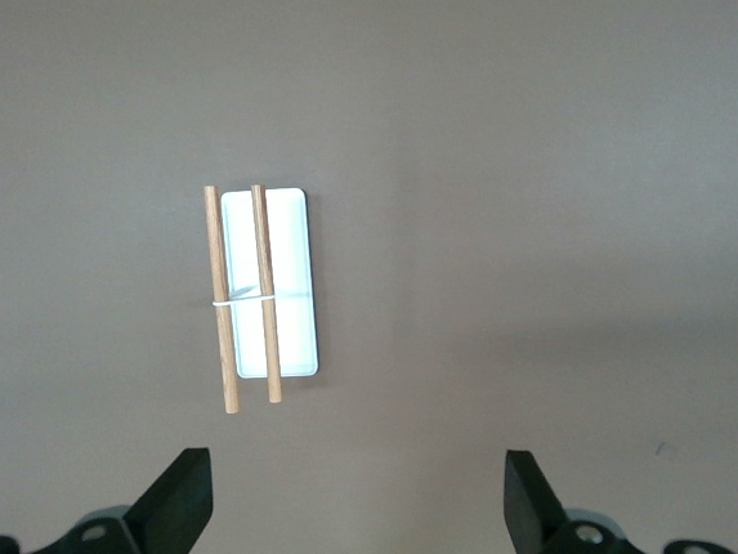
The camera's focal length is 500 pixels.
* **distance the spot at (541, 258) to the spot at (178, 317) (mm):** 476
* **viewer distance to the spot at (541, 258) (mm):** 622
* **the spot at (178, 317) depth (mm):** 664
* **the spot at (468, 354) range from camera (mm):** 640
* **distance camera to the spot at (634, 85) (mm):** 594
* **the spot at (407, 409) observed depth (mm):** 653
